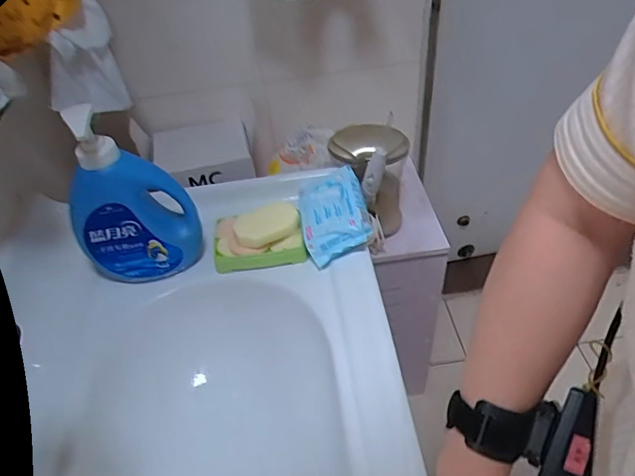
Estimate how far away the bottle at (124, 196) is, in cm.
60.2
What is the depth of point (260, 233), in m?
0.664
